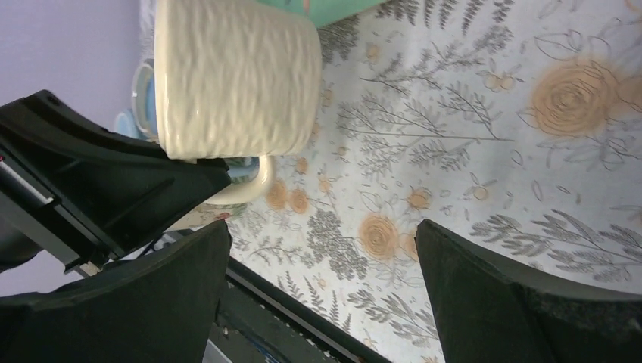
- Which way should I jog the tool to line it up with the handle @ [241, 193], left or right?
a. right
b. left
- b.
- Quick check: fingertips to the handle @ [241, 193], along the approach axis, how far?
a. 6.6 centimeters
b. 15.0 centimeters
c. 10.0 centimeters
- a.
